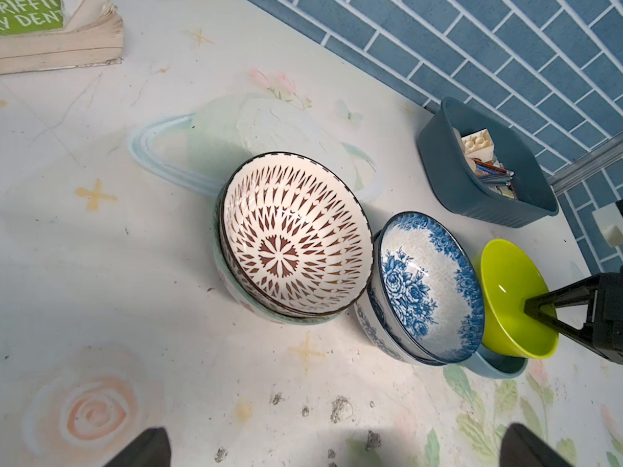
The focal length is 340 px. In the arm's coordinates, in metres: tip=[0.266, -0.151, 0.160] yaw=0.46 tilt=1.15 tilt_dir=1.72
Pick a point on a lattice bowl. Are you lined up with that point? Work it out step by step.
Lattice bowl: pixel (294, 222)
Where the gripper would land if lowered straight down: (188, 458)
Offset right in the picture ≈ 0.041 m
Offset up in the picture ≈ 0.154 m
Picture right, in the arm's axes = (cos(yaw), sin(yaw)) = (cos(0.46), sin(0.46)) = (0.896, 0.444)
Picture up, in the arm's axes = (-sin(yaw), cos(yaw)) = (-0.444, 0.896)
Move = offset right × picture right + offset up × picture up = 0.041 × (0.896, 0.444) + 0.154 × (-0.444, 0.896) = (-0.032, 0.156) m
Goal = tip + move = (0.266, -0.151) + (-0.032, 0.156) = (0.234, 0.005) m
Distance to move = √((-0.032)² + 0.156²) = 0.159 m
Lined up (within 0.02 m)? 0.159 ≥ 0.02, so no
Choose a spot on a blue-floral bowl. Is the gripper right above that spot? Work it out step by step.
Blue-floral bowl: pixel (423, 280)
Where the gripper would land if lowered straight down: (188, 458)
Offset right in the picture ≈ 0.183 m
Offset up in the picture ≈ 0.142 m
Picture right, in the arm's axes = (cos(yaw), sin(yaw)) = (cos(0.46), sin(0.46)) = (0.896, 0.444)
Picture up, in the arm's axes = (-sin(yaw), cos(yaw)) = (-0.444, 0.896)
Move = offset right × picture right + offset up × picture up = 0.183 × (0.896, 0.444) + 0.142 × (-0.444, 0.896) = (0.101, 0.208) m
Goal = tip + move = (0.266, -0.151) + (0.101, 0.208) = (0.367, 0.057) m
Distance to move = √(0.101² + 0.208²) = 0.231 m
Lined up (within 0.02 m)? 0.231 ≥ 0.02, so no
